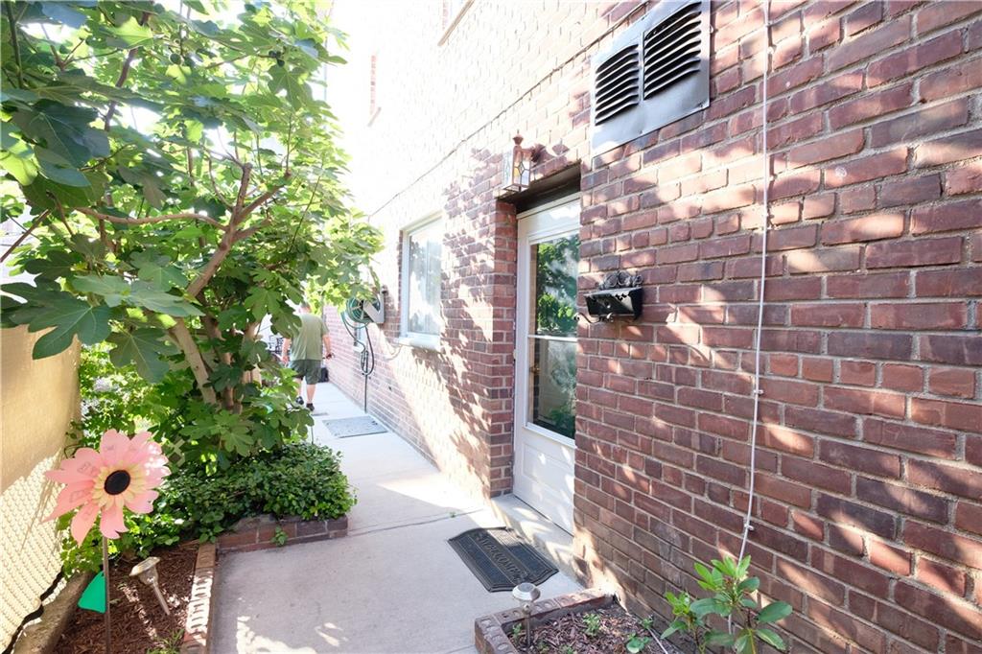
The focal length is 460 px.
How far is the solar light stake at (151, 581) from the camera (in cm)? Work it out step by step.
Edges: (153, 556), (166, 615)
True size ≈ 26.3 cm
Apparent size = √((166 - 153)² + (615 - 556)²) = 60 px
Distance = focal length · true size / apparent size = 460 · 26.3 / 60 = 201.6 cm
